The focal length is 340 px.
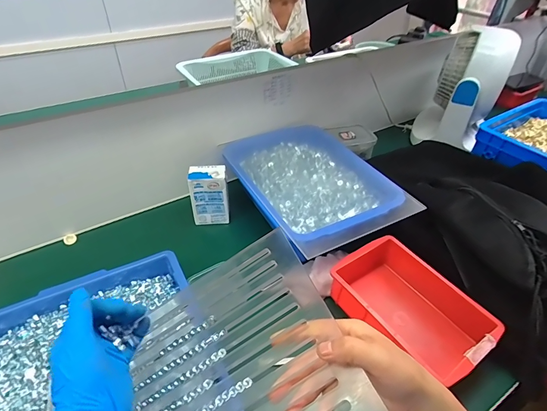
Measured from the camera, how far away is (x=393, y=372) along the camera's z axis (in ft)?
0.90

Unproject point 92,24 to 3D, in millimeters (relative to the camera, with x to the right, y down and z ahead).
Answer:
(-921, -919, 1749)

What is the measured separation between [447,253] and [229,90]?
1.672ft

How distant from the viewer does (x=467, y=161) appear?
0.75 meters

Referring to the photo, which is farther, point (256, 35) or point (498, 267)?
point (256, 35)

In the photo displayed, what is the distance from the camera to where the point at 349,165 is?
2.166 feet

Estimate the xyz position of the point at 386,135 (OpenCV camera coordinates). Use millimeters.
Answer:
(301, -187, 917)

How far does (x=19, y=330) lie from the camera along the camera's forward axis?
0.46 metres

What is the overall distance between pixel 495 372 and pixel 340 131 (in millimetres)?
564

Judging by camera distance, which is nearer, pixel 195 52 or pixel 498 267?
pixel 498 267

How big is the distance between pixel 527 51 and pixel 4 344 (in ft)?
6.02

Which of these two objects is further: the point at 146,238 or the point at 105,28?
the point at 105,28

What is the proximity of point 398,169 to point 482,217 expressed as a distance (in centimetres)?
28.7

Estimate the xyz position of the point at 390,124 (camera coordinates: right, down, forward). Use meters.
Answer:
(0.304, -0.210, 0.895)

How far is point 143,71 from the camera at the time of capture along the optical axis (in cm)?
191.8

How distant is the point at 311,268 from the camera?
0.55 meters

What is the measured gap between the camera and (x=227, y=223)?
65.6cm

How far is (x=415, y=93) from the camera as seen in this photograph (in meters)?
0.94

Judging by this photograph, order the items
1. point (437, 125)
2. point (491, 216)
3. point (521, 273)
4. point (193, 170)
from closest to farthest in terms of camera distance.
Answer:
point (521, 273), point (491, 216), point (193, 170), point (437, 125)

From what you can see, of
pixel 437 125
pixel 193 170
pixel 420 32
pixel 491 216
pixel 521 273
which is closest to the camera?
pixel 521 273

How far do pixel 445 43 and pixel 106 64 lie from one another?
1752 mm

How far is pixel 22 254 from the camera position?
0.58 meters

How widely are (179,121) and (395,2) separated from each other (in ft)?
1.51
